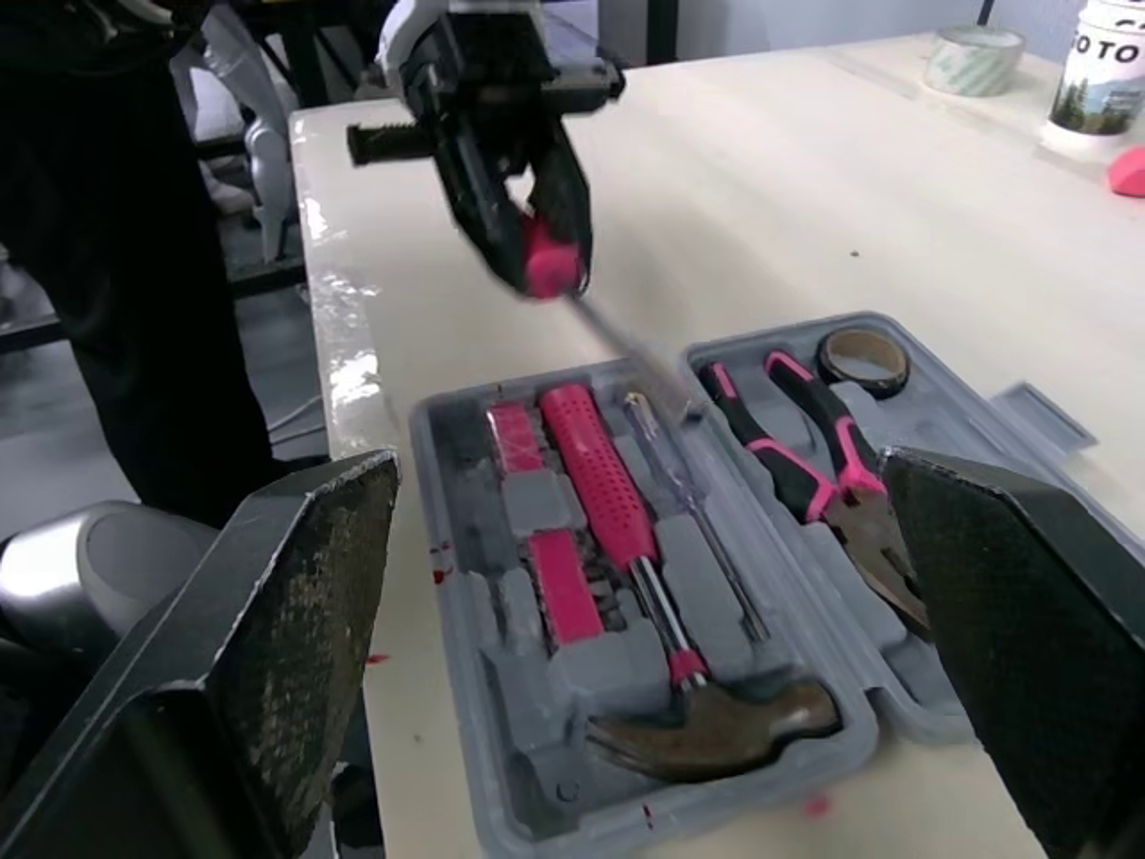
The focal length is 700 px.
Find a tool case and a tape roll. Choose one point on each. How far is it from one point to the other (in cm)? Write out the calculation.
Tool case: at (550, 797), depth ≈ 19.7 cm
Tape roll: at (972, 63), depth ≈ 62.5 cm
Gap across the image ≈ 56.8 cm
Depth gap = 62.5 - 19.7 = 42.8 cm
Distance = √(gap across the image² + depth gap²) = √(56.8² + 42.8²) = 71.1 cm
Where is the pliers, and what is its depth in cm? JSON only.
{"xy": [852, 505], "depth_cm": 27.0}
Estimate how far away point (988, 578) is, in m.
0.076
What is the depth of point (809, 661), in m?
0.222
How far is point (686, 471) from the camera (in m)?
0.290
